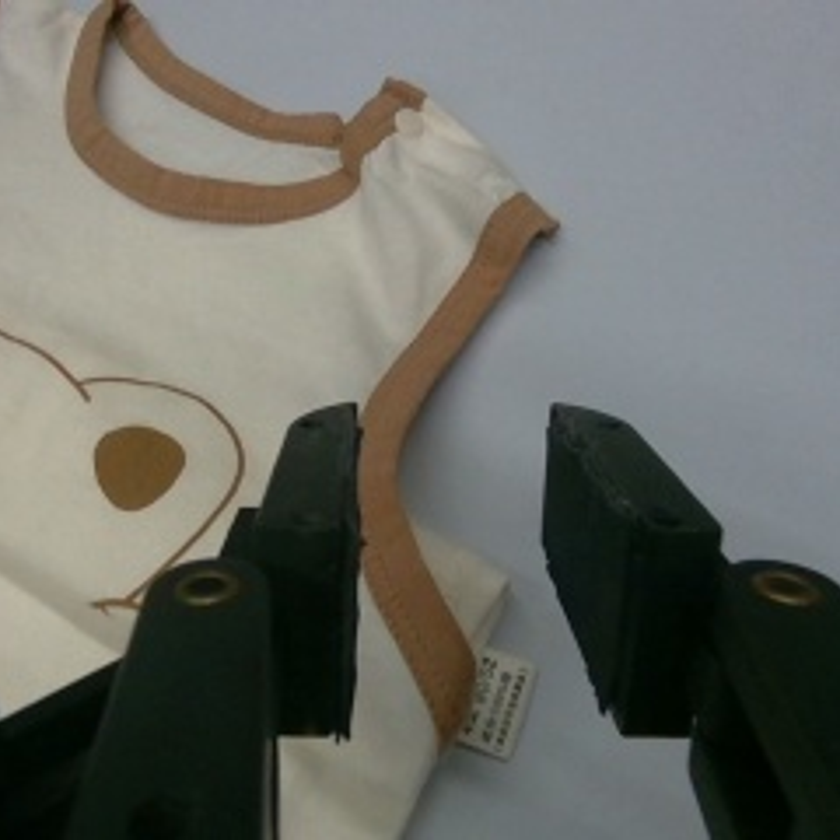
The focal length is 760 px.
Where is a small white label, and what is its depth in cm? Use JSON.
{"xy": [495, 701], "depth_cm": 15.6}
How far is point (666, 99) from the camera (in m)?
0.222
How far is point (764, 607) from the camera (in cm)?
6.8
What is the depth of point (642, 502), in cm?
7.8
